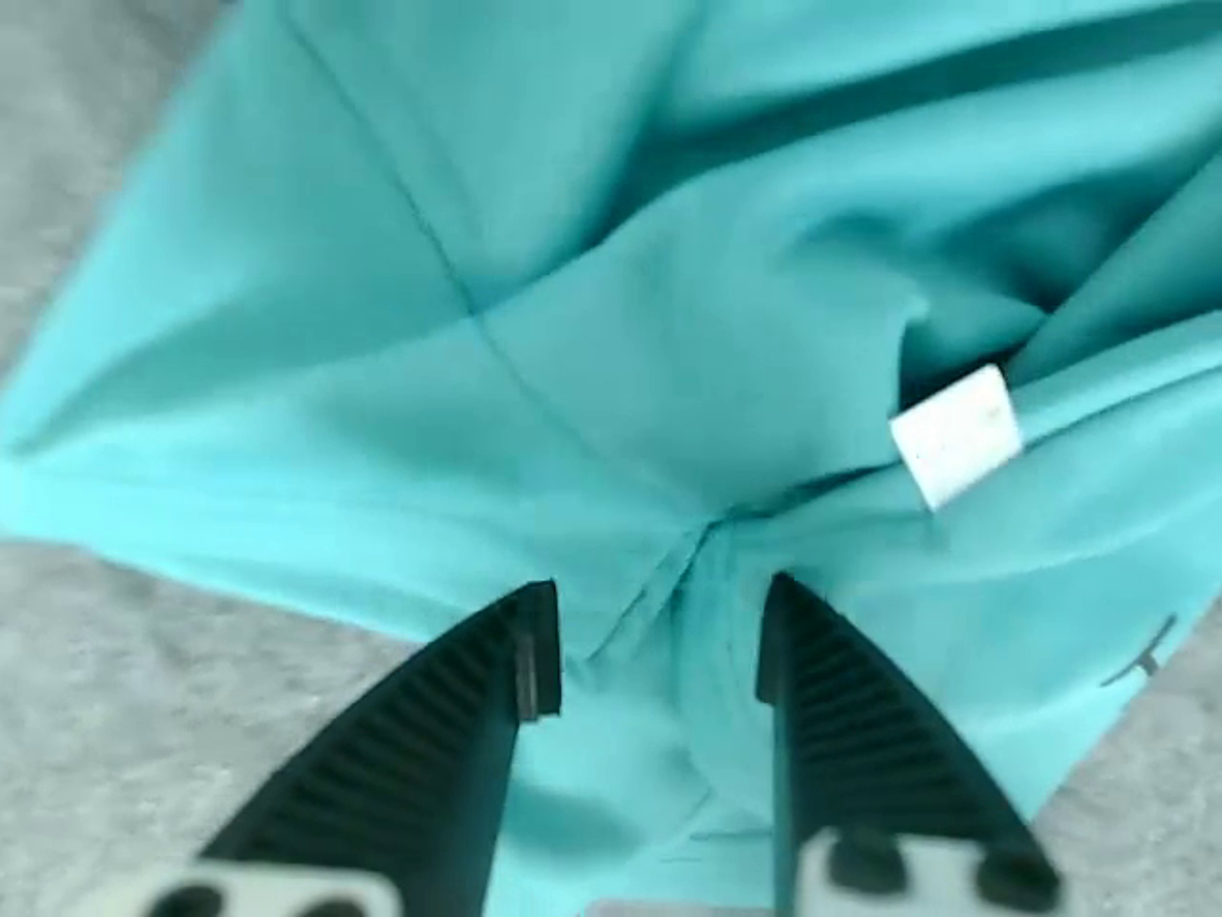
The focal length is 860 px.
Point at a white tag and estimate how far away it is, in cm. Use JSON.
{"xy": [955, 432], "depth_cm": 13.5}
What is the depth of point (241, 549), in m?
0.159
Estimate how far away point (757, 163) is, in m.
0.126
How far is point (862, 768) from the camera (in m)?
0.091
